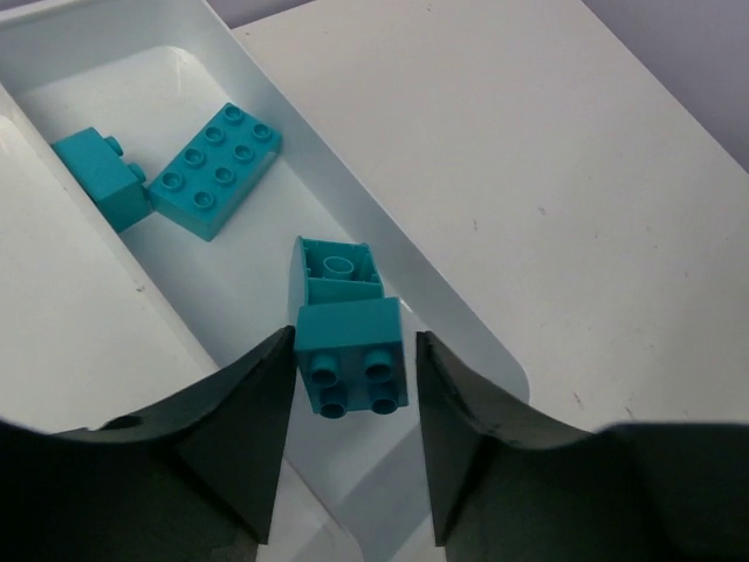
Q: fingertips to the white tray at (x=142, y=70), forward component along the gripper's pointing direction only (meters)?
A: 0.160 m
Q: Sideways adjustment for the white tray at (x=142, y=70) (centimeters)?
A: left 12.0 cm
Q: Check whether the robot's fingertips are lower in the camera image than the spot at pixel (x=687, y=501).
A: no
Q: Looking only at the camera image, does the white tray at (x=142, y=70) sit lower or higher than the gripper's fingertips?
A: higher
